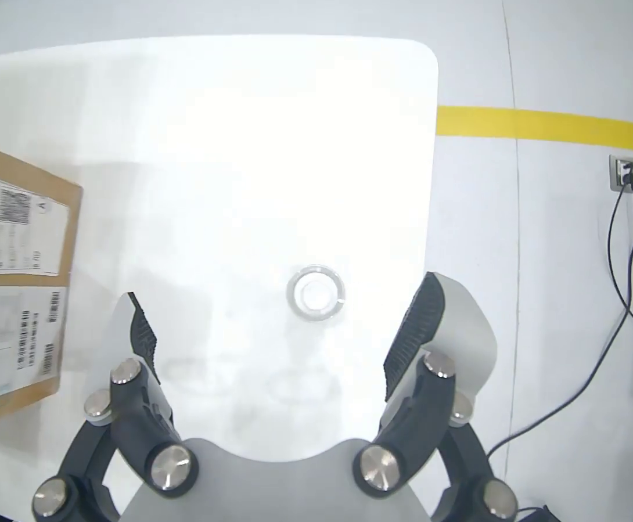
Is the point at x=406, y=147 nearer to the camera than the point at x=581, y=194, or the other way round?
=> the point at x=406, y=147
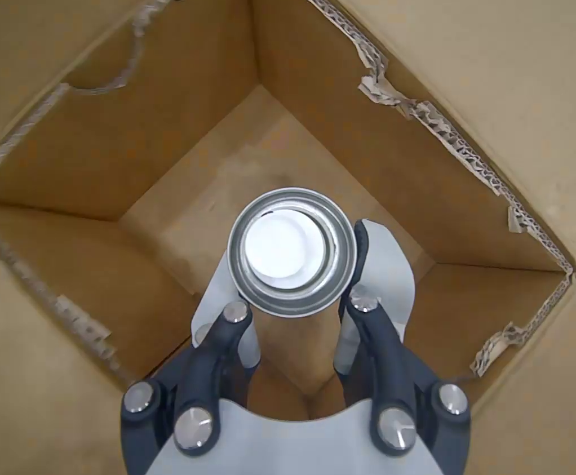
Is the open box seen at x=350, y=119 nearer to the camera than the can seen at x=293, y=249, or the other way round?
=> the can
